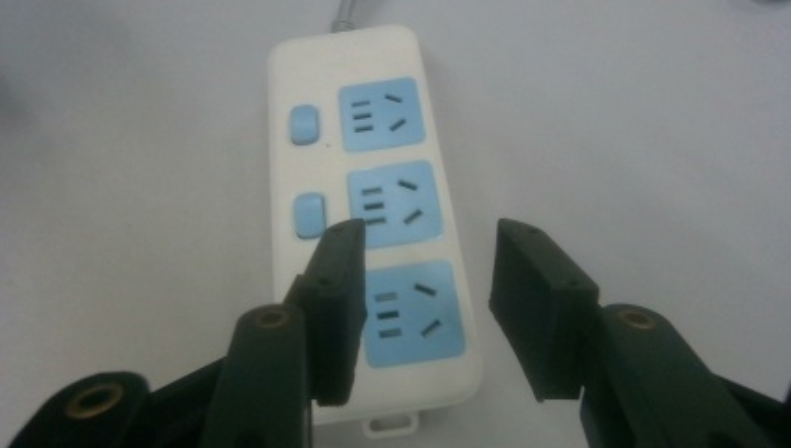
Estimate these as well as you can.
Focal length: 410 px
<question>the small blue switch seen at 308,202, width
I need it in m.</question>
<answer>Around 0.013 metres, I'd say.</answer>
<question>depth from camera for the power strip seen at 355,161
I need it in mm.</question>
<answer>166 millimetres, roughly.</answer>
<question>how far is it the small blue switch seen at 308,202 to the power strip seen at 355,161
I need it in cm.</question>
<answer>About 2.5 centimetres, straight-line.</answer>
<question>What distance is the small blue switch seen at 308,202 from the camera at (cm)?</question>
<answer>Estimated at 16.0 centimetres.</answer>
